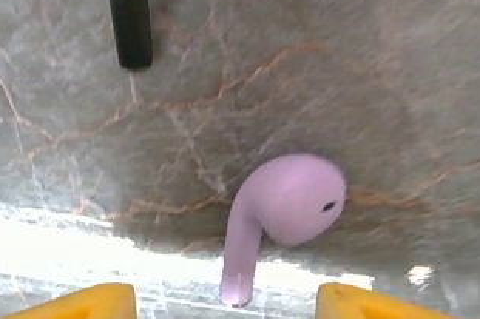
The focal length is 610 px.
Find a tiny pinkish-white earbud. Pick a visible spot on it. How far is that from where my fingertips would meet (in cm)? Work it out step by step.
Where the fingertips would meet: at (226, 309), depth ≈ 9.3 cm
Tiny pinkish-white earbud: at (290, 196), depth ≈ 10.3 cm
Forward = object depth - fingertip depth = 10.3 - 9.3 = 1.0 cm
Right of the fingertips ≈ 1.1 cm
Down from the fingertips ≈ -1.6 cm
Distance = √(forward² + right² + down²) = √(1.0² + 1.1² + (-1.6)²) = 2.2 cm
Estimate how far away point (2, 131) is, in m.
0.113
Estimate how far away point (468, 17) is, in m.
0.100
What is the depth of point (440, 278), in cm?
11.0
